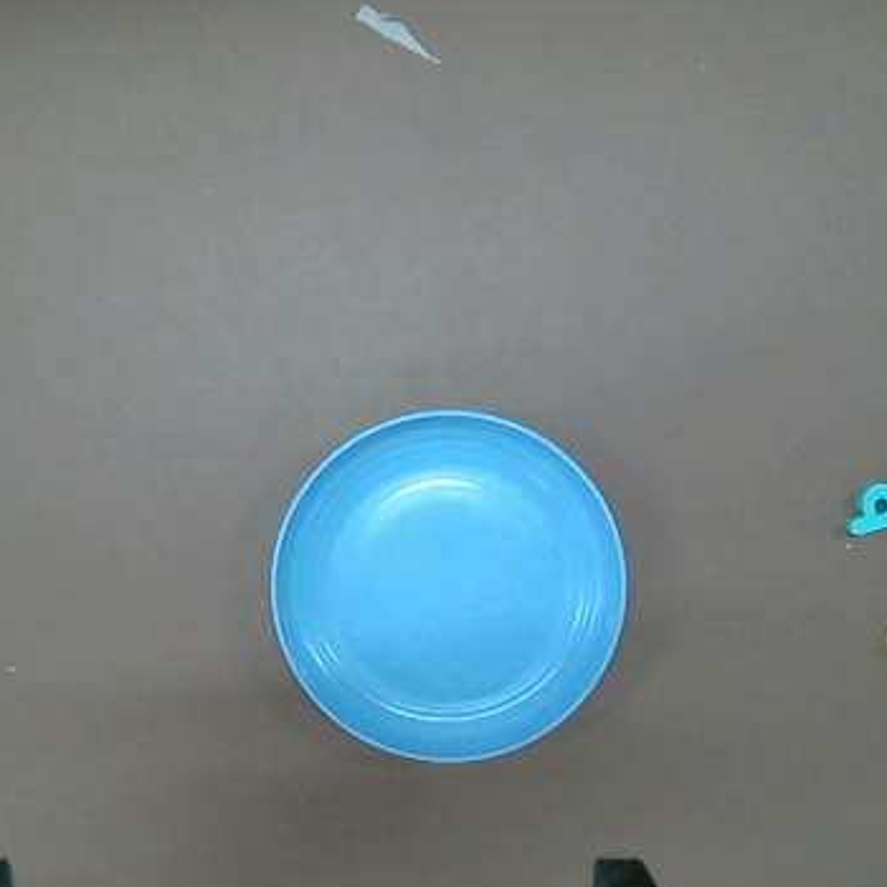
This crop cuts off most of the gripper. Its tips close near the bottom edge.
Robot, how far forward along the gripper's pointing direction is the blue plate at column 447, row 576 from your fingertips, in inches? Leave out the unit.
15.8
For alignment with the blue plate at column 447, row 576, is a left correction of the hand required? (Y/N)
N
